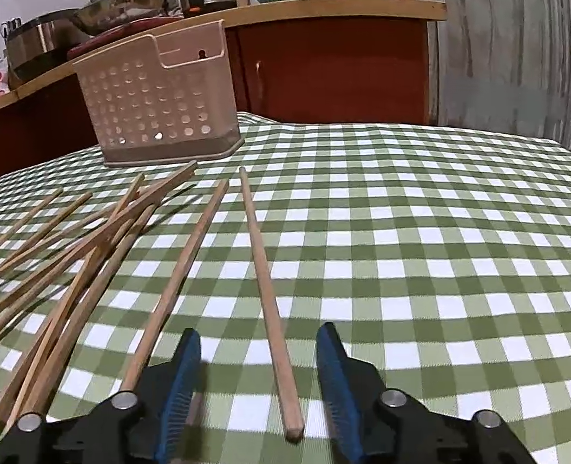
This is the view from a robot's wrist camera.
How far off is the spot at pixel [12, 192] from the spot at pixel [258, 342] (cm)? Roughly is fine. About 49 centimeters, straight-line.
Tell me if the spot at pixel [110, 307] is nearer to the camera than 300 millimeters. yep
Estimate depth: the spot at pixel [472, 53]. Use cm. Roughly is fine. 112 centimeters, roughly.
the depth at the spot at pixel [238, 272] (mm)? Somewhere near 181 millimeters.
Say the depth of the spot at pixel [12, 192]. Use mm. About 387 millimeters.
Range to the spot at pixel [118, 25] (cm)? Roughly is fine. Somewhere near 76 centimeters.
